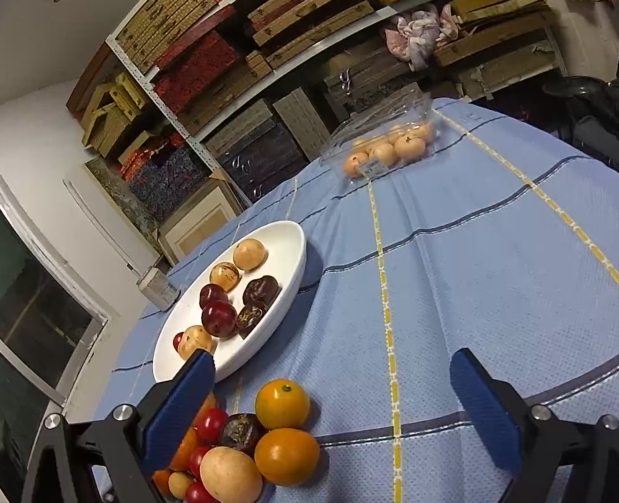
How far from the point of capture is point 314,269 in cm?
31.5

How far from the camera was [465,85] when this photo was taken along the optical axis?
96.9cm

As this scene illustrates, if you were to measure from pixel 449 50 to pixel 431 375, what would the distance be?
1.253 m

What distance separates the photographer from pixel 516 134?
0.835 feet

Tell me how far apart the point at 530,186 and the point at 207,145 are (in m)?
1.493

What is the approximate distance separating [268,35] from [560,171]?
1.284 m

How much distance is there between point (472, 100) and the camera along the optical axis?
1001 millimetres

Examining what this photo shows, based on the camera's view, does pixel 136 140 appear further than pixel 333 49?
Yes

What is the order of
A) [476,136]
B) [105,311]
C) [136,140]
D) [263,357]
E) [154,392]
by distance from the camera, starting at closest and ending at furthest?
[154,392], [263,357], [476,136], [105,311], [136,140]

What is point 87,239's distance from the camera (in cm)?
128.4

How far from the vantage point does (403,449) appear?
123 mm

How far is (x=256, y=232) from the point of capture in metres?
0.425

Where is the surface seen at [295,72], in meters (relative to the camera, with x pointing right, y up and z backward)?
(-0.081, 0.866, -1.201)

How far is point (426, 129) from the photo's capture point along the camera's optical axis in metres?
0.356

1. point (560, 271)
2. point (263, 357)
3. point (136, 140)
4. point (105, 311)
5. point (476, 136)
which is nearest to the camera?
point (560, 271)

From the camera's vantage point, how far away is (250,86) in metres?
1.169

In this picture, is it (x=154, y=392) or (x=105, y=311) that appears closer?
(x=154, y=392)

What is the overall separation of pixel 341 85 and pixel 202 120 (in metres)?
0.692

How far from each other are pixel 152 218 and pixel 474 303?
1951 millimetres

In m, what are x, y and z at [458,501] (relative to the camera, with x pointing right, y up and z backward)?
(0.068, -0.117, -0.083)

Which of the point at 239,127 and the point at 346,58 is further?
the point at 239,127

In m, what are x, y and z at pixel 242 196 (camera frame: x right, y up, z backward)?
(-0.359, 0.295, -1.505)
